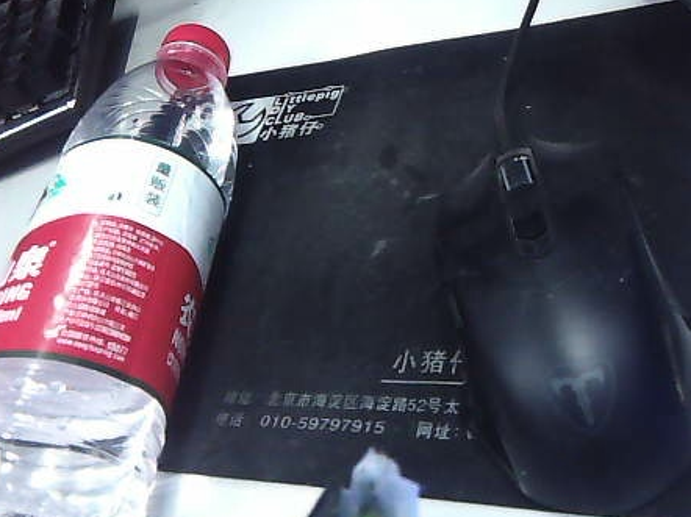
Of the two, the wired black mouse located at [577, 341] and the spot at pixel [305, 205], which is closest to the camera?
=> The wired black mouse located at [577, 341]
Of the two, the spot at pixel [193, 106] and the spot at pixel [610, 516], which is closest to the camera?
=> The spot at pixel [610, 516]
Of the two, the spot at pixel [7, 213] and the spot at pixel [544, 111], which is closest to the camera?
=> The spot at pixel [544, 111]
